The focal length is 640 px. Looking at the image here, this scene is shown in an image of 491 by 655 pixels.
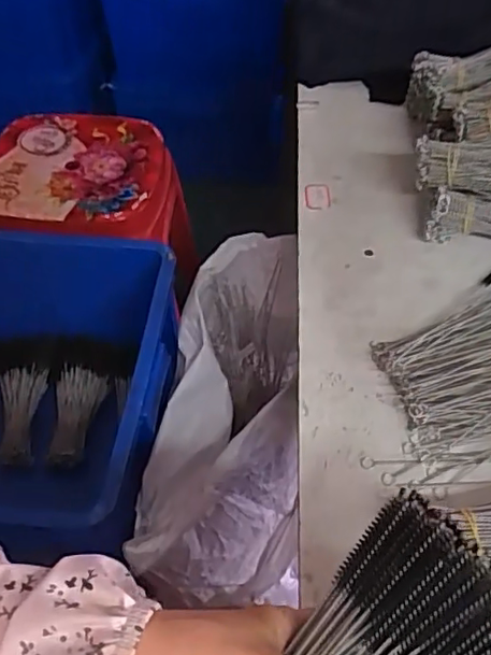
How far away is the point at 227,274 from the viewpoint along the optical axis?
0.88 m

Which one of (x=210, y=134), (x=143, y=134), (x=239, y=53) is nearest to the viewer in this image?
(x=143, y=134)

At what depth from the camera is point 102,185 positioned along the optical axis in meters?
1.03

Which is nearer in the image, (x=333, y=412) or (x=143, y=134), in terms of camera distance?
(x=333, y=412)

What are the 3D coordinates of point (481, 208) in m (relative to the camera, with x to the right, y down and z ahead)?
(0.214, -0.104, 0.578)

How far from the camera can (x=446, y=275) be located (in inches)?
22.84

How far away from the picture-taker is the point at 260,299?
868mm

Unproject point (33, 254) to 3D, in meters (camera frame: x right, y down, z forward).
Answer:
(-0.286, -0.093, 0.912)

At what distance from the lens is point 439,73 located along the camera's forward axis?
0.67m

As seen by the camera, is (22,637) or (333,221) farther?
(333,221)

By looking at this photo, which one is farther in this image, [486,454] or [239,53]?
[239,53]

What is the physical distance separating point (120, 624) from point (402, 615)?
11.8 cm

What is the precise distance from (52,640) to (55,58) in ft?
5.23

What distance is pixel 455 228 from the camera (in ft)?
1.94

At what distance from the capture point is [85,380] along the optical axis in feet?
3.17

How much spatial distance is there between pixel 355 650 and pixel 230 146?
1.61 m

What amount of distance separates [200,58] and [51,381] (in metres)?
0.93

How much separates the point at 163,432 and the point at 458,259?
1.256ft

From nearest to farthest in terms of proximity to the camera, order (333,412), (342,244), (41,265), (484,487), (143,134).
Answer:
(484,487) → (333,412) → (342,244) → (41,265) → (143,134)

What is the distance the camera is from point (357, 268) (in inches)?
23.35

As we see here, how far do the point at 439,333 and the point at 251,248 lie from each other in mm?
389

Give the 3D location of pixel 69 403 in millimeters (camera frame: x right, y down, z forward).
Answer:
(-256, 116, 944)

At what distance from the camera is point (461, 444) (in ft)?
1.49
